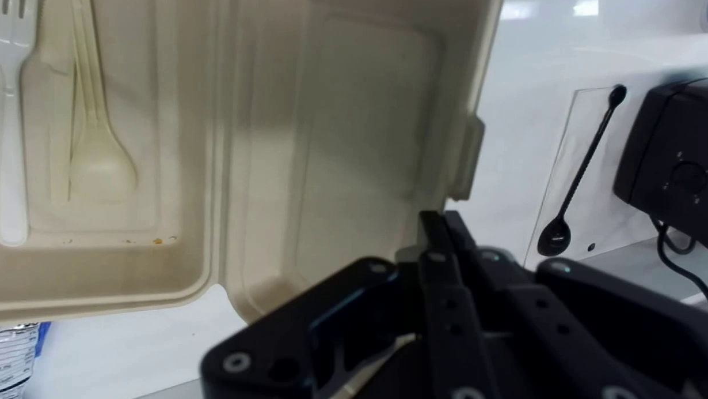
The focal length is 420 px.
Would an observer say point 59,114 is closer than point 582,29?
Yes

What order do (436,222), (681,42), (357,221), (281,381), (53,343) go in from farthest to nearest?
(681,42) > (53,343) > (357,221) > (436,222) > (281,381)

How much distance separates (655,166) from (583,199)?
0.077 m

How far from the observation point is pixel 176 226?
0.306 m

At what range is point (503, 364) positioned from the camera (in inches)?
3.43

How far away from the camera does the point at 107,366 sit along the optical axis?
1.195 ft

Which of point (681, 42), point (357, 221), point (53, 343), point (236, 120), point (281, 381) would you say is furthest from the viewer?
point (681, 42)

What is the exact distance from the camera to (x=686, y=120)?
41.0 centimetres

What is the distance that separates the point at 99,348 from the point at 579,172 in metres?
0.496

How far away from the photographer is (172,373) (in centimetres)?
39.4

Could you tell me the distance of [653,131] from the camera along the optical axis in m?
0.441

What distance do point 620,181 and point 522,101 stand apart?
19.6 cm

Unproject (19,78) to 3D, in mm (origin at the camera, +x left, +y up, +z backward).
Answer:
(178, 65, -229)

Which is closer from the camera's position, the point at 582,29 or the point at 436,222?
the point at 436,222

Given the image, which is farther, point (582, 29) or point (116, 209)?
point (582, 29)

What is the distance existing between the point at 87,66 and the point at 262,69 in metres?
0.097

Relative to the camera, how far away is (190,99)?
10.10 inches

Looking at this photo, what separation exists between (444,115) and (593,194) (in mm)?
402

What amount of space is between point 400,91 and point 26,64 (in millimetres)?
200

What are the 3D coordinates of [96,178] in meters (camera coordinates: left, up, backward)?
(0.164, 0.013, -0.272)

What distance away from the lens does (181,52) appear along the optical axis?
0.803 feet

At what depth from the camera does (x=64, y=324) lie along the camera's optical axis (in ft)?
1.090

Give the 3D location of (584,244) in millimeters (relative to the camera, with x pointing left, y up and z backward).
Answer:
(-294, -57, -535)
